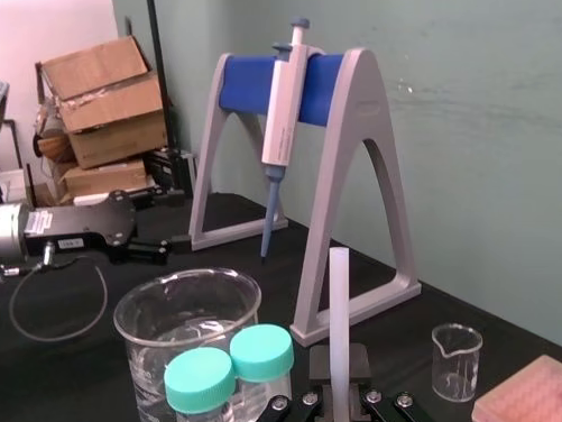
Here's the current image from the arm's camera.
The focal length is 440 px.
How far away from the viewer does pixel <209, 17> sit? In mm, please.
1418 mm from the camera.
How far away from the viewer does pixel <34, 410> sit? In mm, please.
383 mm from the camera.
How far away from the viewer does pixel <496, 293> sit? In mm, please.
753 mm from the camera.
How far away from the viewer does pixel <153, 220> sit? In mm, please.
800 mm from the camera.
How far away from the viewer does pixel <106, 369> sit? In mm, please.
425 mm from the camera.
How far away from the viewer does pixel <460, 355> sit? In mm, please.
333 mm from the camera.
